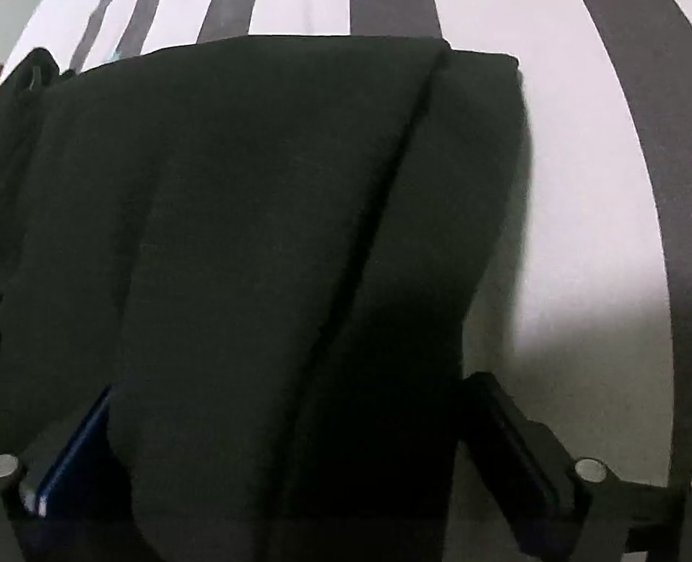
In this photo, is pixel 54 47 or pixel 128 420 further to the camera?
pixel 54 47

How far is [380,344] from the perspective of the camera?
9.9cm

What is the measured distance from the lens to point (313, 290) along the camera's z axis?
0.315 feet

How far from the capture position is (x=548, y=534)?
6.2 cm

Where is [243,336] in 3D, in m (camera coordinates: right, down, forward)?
(-0.022, 0.012, 0.095)

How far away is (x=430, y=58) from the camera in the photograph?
12.2cm

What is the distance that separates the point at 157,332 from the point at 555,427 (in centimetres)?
10.6

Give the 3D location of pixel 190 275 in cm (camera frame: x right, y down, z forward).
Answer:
(-3.7, -0.1, 10.2)

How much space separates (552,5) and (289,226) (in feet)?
0.458

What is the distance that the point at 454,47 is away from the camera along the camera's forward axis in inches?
5.93

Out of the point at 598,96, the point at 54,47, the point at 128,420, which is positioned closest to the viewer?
the point at 128,420

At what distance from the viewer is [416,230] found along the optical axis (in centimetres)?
10.6

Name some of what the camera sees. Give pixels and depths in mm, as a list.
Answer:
- folded garment [265,227]: 103 mm

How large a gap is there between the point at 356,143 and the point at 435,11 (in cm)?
10.0

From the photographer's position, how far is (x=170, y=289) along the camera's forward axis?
102mm

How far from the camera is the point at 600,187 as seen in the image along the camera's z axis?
0.117 meters

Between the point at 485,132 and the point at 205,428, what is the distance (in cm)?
10.6

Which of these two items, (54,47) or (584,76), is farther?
(54,47)
